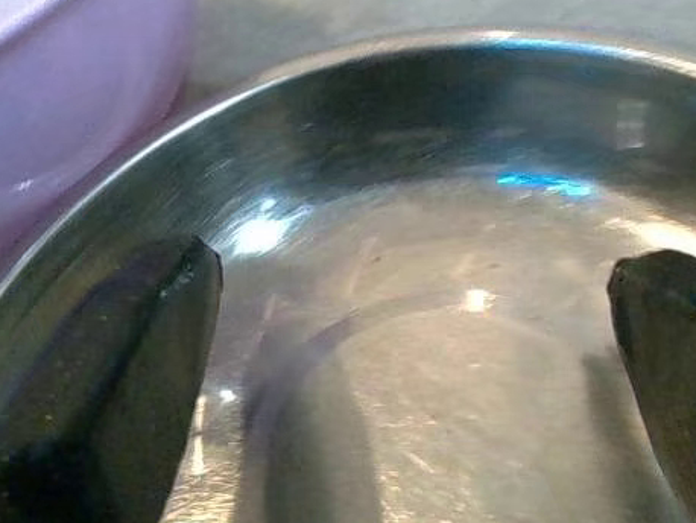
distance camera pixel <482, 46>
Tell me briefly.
Depth: 11.8 cm.
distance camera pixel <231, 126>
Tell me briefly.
Depth: 12.0 cm.
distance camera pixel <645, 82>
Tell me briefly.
Depth: 11.4 cm.
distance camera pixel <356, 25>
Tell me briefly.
Depth: 18.7 cm.
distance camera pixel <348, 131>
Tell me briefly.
Depth: 12.7 cm.
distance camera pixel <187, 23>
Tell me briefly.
Depth: 13.4 cm.
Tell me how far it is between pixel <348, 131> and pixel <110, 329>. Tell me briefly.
Approximately 7.3 cm.
